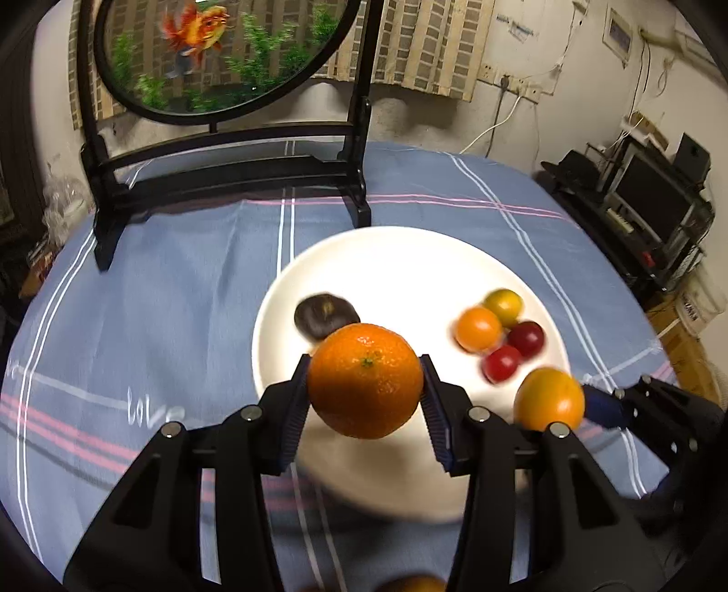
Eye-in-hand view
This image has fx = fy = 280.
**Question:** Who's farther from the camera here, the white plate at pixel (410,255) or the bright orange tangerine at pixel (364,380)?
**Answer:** the white plate

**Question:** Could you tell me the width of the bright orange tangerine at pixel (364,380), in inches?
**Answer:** approx. 1.7 in

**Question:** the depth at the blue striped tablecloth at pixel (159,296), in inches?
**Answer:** approx. 8.5 in

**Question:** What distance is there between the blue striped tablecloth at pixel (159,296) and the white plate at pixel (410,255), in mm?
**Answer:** approx. 250 mm

